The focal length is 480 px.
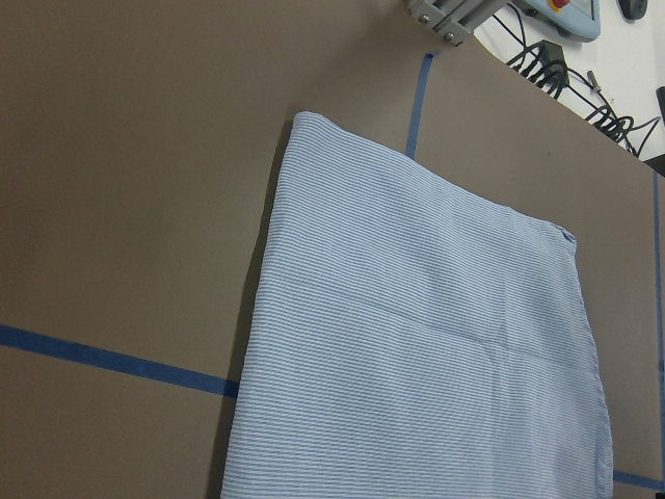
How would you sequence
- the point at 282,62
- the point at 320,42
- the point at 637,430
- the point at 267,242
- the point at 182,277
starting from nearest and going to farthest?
the point at 182,277 < the point at 267,242 < the point at 282,62 < the point at 320,42 < the point at 637,430

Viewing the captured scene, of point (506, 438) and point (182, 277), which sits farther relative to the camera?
point (506, 438)

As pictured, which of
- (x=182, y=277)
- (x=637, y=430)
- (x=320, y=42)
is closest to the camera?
(x=182, y=277)

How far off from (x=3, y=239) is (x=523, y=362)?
0.41m

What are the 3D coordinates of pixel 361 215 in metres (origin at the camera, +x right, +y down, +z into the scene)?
(0.022, -0.029, 0.379)

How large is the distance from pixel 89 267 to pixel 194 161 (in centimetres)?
9.8

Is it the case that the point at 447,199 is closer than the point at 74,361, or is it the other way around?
the point at 74,361

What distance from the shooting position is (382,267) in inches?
14.95

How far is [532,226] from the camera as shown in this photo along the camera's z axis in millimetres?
482

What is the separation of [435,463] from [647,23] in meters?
1.09

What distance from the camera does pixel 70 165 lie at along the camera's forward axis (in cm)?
29.0

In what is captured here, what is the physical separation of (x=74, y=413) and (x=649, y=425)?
1.867 ft

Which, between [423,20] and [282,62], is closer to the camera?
[282,62]

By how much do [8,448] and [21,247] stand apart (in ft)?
0.35

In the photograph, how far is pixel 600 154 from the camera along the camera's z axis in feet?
1.97

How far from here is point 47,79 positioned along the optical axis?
0.29 metres

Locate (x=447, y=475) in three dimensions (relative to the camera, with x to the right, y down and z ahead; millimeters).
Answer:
(88, 173, 373)

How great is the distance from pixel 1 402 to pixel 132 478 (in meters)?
0.08

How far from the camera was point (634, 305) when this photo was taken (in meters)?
0.56

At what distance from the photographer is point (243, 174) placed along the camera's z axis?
1.141 feet

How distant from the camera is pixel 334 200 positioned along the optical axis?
0.37m

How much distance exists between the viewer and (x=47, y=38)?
299mm

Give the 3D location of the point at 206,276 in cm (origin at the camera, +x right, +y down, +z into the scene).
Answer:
(-8.3, 1.6, 31.8)
